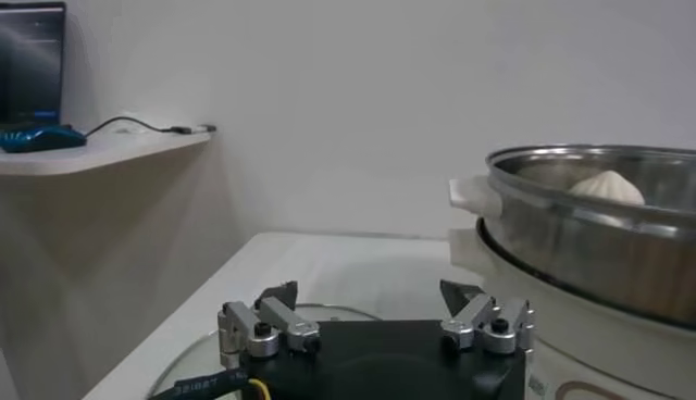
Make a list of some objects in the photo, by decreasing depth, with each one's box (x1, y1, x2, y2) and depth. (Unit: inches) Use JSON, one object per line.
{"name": "black laptop", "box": [0, 2, 66, 130], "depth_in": 27.5}
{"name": "blue computer mouse", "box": [0, 125, 87, 153], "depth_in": 18.8}
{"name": "white steamed bun", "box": [569, 171, 645, 205], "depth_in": 14.8}
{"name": "white electric steamer pot", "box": [449, 176, 696, 400], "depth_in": 9.1}
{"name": "metal steamer basket", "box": [450, 145, 696, 329], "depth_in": 8.7}

